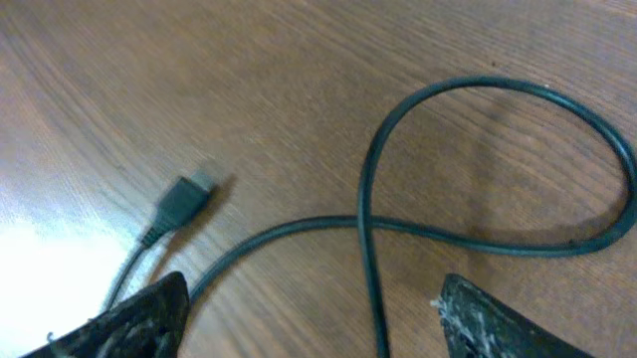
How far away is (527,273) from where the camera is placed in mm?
141

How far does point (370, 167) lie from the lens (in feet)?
0.569

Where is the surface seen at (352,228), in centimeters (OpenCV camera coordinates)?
(1.9, 2.6, 16.5)

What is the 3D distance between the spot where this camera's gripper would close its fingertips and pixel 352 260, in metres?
0.068

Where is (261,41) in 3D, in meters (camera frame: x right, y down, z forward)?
(-0.039, -0.097, 0.228)

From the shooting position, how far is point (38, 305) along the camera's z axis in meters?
0.191

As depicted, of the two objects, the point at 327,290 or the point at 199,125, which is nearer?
the point at 327,290

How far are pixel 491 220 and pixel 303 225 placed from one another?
0.091 meters

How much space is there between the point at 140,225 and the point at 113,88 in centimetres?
12.0

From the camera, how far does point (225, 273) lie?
0.172m

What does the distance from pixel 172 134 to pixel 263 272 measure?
0.375 feet

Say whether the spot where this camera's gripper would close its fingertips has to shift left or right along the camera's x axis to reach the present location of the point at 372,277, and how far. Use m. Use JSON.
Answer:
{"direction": "right", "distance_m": 0.027}

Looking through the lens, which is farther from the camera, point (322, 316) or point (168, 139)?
point (168, 139)

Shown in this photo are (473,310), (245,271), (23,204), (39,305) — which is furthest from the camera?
(23,204)

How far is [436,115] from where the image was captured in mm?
177

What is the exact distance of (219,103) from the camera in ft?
0.706

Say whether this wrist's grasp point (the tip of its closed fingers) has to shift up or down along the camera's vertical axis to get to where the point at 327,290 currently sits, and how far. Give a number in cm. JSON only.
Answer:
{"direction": "down", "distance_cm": 2.0}

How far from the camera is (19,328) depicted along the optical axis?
18.8cm

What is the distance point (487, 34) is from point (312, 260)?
0.541ft

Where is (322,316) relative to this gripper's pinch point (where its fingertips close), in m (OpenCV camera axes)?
(0.004, 0.031, 0.058)

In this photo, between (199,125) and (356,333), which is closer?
(356,333)

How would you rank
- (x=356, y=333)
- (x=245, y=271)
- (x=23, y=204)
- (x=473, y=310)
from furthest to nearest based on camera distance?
(x=23, y=204)
(x=245, y=271)
(x=356, y=333)
(x=473, y=310)

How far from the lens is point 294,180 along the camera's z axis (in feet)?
0.599

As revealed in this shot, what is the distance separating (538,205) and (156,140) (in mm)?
225

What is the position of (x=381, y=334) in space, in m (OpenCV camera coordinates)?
(0.029, 0.070, 0.144)

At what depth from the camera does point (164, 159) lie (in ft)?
0.685

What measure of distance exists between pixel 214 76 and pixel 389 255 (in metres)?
0.167
